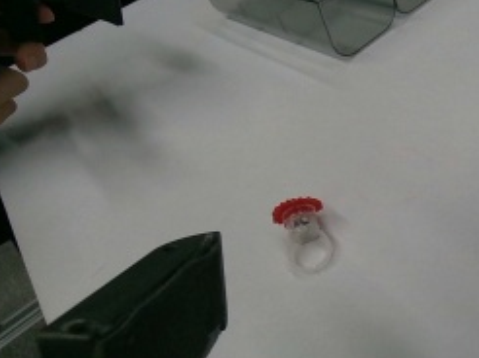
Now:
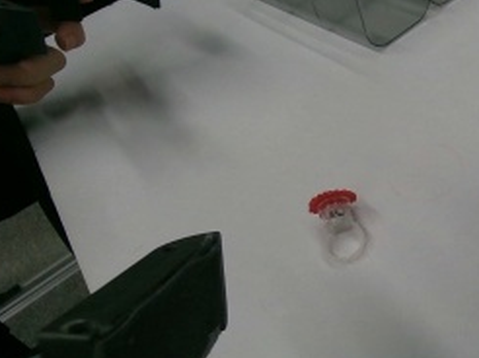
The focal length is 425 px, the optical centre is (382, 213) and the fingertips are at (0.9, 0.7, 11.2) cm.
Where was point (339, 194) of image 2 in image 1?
[303, 202]
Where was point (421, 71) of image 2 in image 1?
[389, 78]
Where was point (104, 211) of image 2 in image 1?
[65, 234]
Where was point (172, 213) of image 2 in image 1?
[136, 231]
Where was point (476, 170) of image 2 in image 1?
[447, 173]
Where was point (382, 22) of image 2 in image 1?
[348, 32]
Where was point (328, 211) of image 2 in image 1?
[292, 220]
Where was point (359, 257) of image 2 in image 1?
[326, 267]
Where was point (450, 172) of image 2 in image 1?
[420, 176]
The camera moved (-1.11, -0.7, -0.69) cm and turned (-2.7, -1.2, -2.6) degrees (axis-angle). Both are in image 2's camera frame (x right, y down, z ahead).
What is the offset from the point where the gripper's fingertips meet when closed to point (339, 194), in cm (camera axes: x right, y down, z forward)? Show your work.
Same point in image 1: (303, 202)
Lens distortion: small
Without the rotation = (303, 202) rotated by (2.7, 1.2, 2.6) degrees = (313, 179)
Parallax in x = 313 - 339 = -26 px
Pixels from centre = 313 - 382 = -69 px
Depth = (focal length · move right - pixels from centre · move ahead) / parallax = (425 · (-1.11) - (-69) · (-0.69)) / (-26) = (-471.75 - 47.61) / (-26) = -519.36 / (-26) = 20.0 cm
Right of the camera = (x - centre x) · depth / focal length = (339 - 382) · 20.0 / 425 = -2.0 cm
Down from the camera = (y - centre y) · depth / focal length = (194 - 213) · 20.0 / 425 = -0.9 cm
From the fingertips = (right, down, depth) - fingertips = (-2.0, -0.9, 20.0) - (0.9, 0.7, 11.2) = (-2.9, -1.6, 8.8) cm
Between the fingers? no
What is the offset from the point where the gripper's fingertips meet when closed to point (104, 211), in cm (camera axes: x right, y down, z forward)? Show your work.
Same point in image 1: (65, 234)
Lens distortion: small
Without the rotation = (65, 234) rotated by (2.7, 1.2, 2.6) degrees = (79, 200)
Parallax in x = 79 - 104 = -25 px
Pixels from centre = 79 - 382 = -303 px
Depth = (focal length · move right - pixels from centre · move ahead) / parallax = (425 · (-1.11) - (-303) · (-0.69)) / (-25) = (-471.75 - 209.07) / (-25) = -680.82 / (-25) = 27.2 cm
Right of the camera ≈ -18.0 cm
Down from the camera ≈ -0.2 cm
From the fingertips = (right, down, depth) - fingertips = (-18.0, -0.2, 27.2) - (0.9, 0.7, 11.2) = (-18.9, -0.9, 16.0) cm
Between the fingers? no
